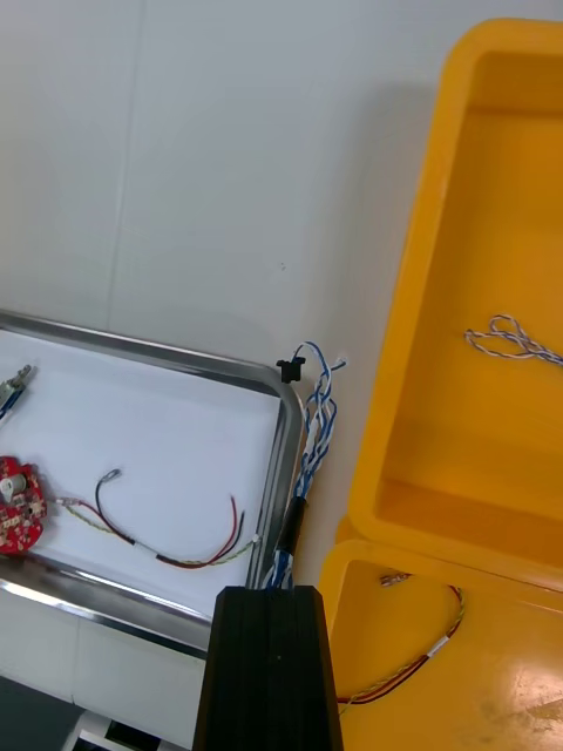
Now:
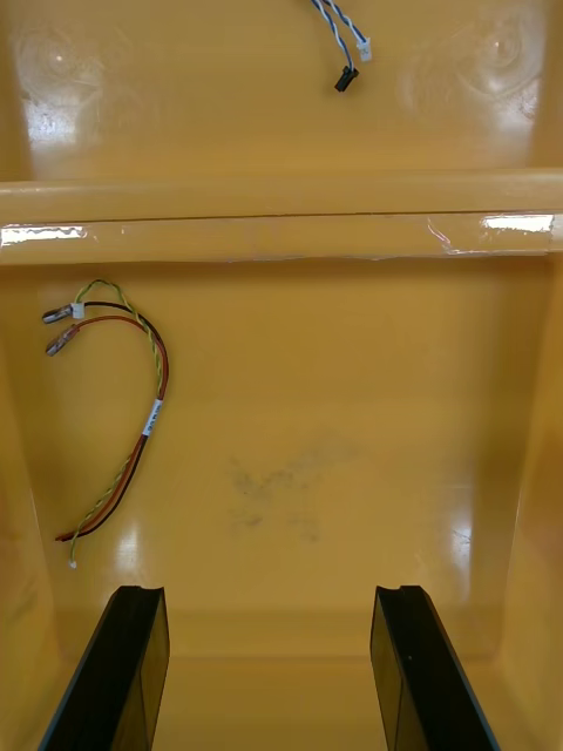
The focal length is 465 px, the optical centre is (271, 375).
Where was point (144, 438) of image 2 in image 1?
[426, 658]
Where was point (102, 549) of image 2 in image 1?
[362, 718]
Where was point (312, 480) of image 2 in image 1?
[543, 728]
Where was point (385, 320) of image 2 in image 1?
out of view
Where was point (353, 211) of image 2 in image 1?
out of view
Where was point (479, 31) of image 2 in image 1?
out of view
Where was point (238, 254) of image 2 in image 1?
out of view
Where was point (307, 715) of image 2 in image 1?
out of view
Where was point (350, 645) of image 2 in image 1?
out of view
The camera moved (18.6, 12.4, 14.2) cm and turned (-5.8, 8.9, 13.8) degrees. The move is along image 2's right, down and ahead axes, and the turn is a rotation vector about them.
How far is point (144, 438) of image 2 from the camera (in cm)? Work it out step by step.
Match in image 1: (426, 658)
Lens distortion: small
Without the rotation = (426, 658) rotated by (5.8, -8.9, -13.8) degrees = (395, 554)
Disparity in x = 395 - 144 = 251 px
Pixels from centre = 395 - 271 = 124 px
Depth = (focal length × move right - pixels from centre × move ahead) / disparity = (465 × 18.6 - 124 × 14.2) / 251 = (8649 - 1760.8) / 251 = 6888.2 / 251 = 27.4 cm
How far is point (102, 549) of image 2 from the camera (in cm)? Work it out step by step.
Match in image 1: (362, 718)
Lens distortion: too large to triangulate
Depth ≈ 29.4 cm
